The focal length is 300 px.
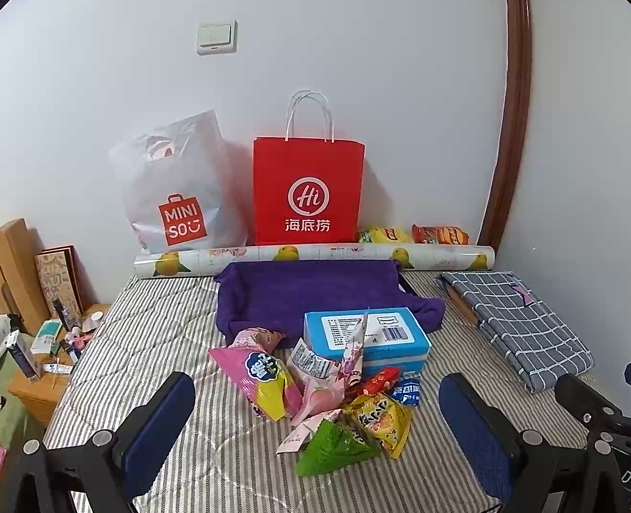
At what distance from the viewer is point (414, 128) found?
0.67m

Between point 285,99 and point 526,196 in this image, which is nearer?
point 285,99

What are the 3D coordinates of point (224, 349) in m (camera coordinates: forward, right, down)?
(0.300, -0.100, 0.100)

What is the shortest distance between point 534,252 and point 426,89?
520 millimetres

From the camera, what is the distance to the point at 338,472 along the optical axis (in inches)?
9.40

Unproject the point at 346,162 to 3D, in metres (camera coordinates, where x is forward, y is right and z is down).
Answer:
(0.586, 0.064, -0.194)

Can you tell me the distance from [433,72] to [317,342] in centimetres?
70.2

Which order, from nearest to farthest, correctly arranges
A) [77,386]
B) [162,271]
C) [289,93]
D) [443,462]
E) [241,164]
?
[443,462], [77,386], [162,271], [289,93], [241,164]

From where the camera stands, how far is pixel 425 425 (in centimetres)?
29.2

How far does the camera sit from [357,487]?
22.2 centimetres

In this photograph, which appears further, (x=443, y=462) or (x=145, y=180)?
(x=145, y=180)

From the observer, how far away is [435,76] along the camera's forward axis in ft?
2.00

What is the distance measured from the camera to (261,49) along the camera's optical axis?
0.53 metres

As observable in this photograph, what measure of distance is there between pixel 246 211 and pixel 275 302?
280 mm

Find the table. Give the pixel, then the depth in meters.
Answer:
(236, 485), 0.216 meters

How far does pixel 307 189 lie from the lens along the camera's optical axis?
0.60m

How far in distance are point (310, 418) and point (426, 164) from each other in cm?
68.7

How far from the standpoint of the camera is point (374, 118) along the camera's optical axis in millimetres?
650
